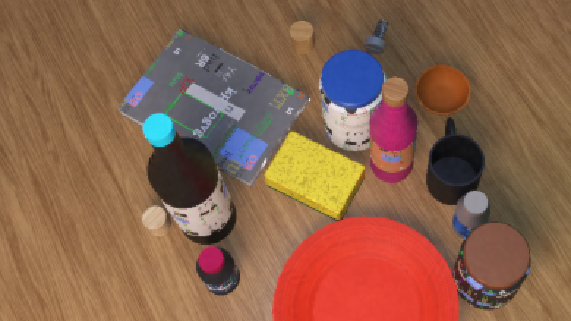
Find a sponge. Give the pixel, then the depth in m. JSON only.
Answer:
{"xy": [315, 176], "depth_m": 1.144}

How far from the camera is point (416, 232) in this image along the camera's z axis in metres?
1.119

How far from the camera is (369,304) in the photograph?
111.2cm

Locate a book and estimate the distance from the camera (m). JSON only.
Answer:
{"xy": [217, 104], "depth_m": 1.221}

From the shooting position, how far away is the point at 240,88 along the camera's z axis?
4.024 ft

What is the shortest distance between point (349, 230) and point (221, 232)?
6.53 inches

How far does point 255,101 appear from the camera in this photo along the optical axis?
1.217 meters

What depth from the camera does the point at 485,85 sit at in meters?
1.213

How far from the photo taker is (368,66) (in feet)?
3.534

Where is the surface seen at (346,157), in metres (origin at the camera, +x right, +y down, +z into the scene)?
(0.082, -0.004, 1.151)

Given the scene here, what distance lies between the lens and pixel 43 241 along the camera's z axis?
1.192 metres

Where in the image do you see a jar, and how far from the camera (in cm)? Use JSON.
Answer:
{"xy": [491, 266], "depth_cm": 100.0}

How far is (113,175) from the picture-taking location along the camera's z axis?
1218 millimetres

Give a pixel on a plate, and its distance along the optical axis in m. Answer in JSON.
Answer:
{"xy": [365, 311], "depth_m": 1.109}

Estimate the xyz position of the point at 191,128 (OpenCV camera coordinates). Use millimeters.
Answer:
(-130, -46, 1211)
